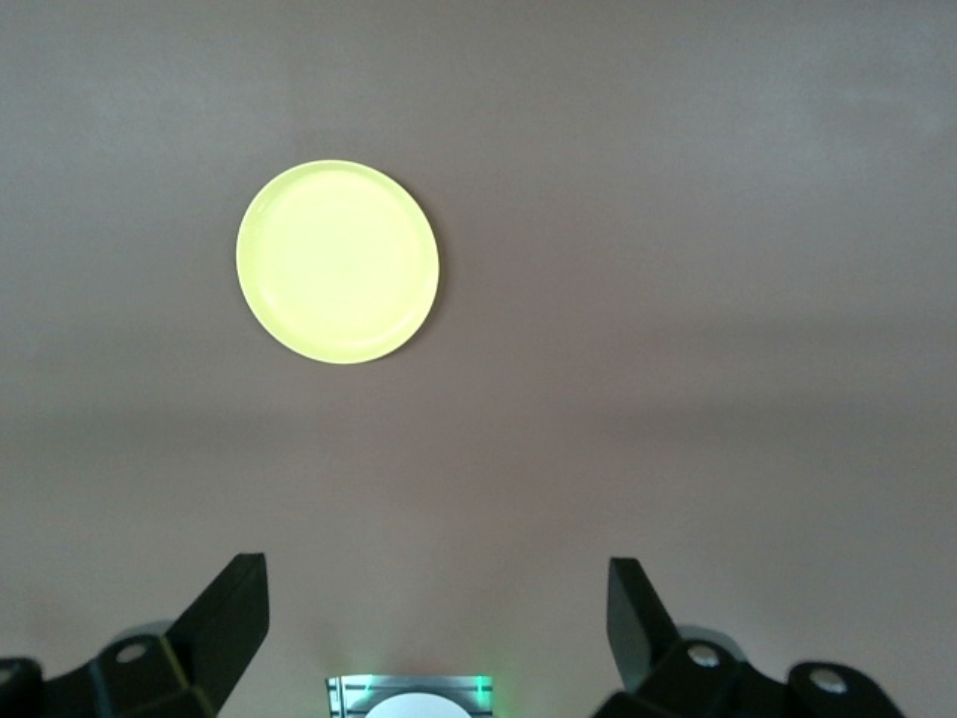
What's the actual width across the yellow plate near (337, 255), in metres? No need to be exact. I'd put it at 0.19 m.
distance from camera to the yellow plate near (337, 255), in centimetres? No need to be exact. Around 54 cm.
